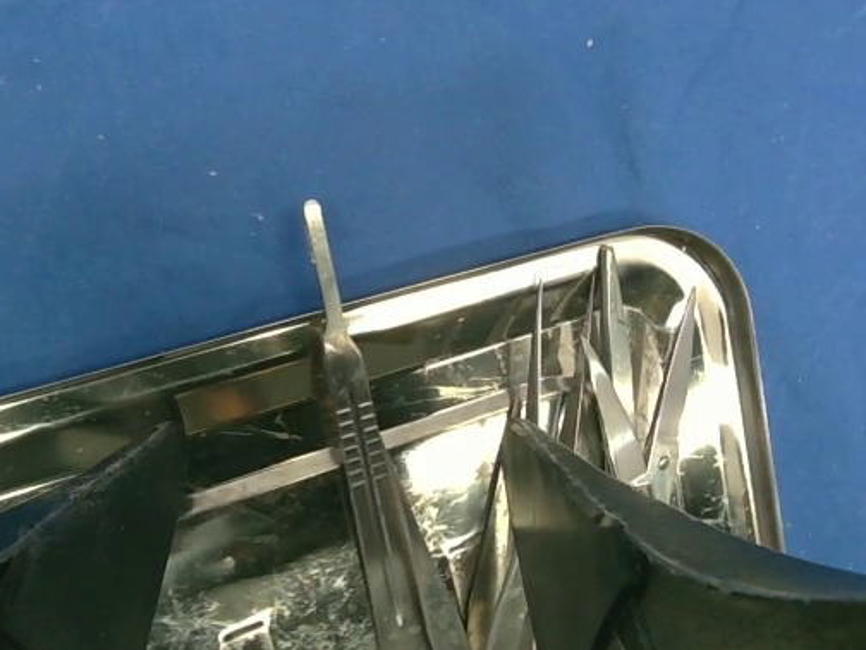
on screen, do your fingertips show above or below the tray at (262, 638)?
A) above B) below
A
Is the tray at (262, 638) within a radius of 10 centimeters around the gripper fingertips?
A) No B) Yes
B
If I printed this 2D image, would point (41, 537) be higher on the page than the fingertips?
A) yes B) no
B
